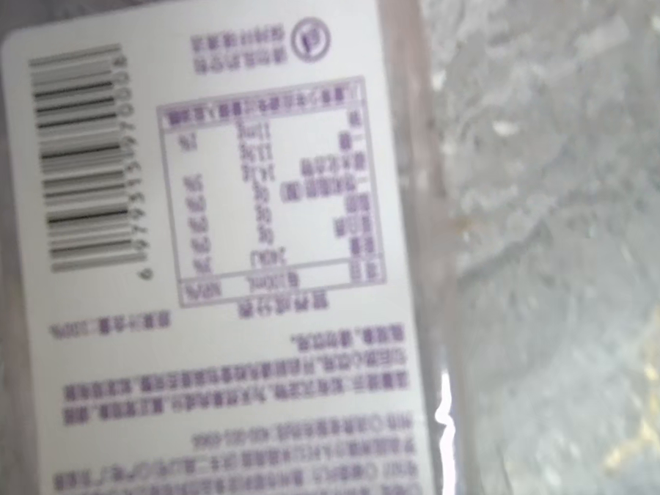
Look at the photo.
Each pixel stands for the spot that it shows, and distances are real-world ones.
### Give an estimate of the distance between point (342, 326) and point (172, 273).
~23 mm.

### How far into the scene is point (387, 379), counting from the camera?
~65 mm.

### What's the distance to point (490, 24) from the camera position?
~107 mm.

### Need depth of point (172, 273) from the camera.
~64 mm.

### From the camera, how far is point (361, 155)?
~67 mm.

